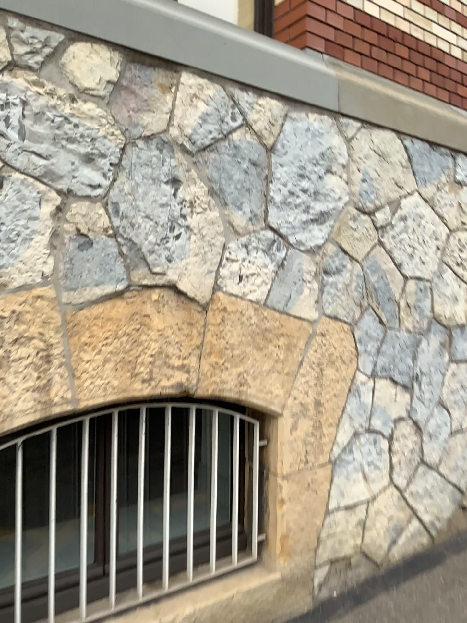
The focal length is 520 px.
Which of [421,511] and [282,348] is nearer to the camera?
[282,348]

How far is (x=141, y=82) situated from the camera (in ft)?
5.84

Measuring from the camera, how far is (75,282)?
65.1 inches

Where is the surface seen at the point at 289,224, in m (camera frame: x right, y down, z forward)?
(0.24, -0.34, 2.17)

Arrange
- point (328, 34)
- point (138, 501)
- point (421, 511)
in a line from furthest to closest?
1. point (421, 511)
2. point (328, 34)
3. point (138, 501)

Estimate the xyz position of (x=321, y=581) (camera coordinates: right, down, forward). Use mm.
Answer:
(400, 1250, 2334)

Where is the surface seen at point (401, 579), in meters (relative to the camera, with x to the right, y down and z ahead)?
(0.84, 1.36, 2.56)

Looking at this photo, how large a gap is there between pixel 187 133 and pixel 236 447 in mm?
1242

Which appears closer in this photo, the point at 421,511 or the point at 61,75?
the point at 61,75

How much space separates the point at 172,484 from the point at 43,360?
3.30ft

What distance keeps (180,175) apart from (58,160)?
17.2 inches

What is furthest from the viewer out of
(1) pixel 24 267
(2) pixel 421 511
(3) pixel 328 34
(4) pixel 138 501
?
(2) pixel 421 511

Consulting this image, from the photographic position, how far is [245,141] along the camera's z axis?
205 cm

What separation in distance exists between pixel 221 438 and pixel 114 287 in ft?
2.66

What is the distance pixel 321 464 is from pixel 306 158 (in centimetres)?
135

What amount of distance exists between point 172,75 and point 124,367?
1050 mm

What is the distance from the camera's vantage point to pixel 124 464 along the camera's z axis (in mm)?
2266

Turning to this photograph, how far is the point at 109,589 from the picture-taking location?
74.2 inches

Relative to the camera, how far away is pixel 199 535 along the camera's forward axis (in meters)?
2.17

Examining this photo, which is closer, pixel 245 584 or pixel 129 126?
pixel 129 126

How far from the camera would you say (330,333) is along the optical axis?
7.58ft

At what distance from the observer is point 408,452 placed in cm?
267

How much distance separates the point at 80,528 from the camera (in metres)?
1.82
